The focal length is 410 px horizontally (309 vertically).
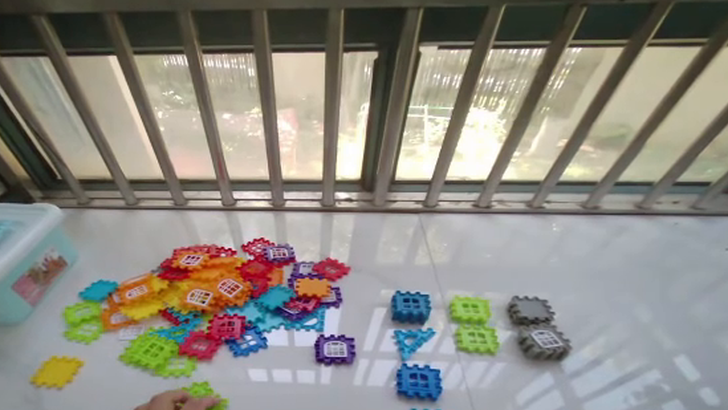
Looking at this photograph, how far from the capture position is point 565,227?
89.7cm

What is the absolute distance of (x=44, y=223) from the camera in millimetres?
541

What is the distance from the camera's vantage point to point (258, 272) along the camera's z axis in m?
0.624

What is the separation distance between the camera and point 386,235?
97.6cm

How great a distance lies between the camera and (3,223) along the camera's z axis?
54.5 centimetres

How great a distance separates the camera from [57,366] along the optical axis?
0.437 meters

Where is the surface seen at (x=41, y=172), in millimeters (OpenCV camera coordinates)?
(-683, -96, 820)

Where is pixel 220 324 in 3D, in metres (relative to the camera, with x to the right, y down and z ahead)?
(-0.198, 0.216, 0.516)

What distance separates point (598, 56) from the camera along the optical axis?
851.8 cm

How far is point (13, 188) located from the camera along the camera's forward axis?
0.754 m

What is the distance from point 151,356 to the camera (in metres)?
0.460
